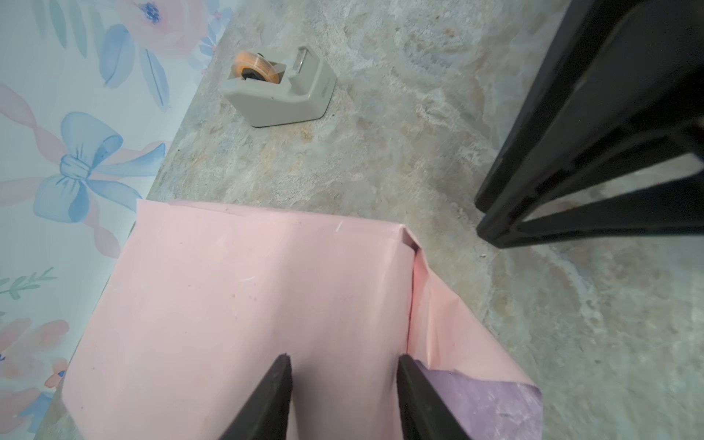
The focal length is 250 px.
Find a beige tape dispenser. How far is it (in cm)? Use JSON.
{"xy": [277, 92], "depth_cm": 24.4}
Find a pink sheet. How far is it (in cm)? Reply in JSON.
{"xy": [235, 286], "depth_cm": 12.8}
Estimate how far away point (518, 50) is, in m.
0.178
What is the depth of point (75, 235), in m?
0.354
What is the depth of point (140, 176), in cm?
40.7
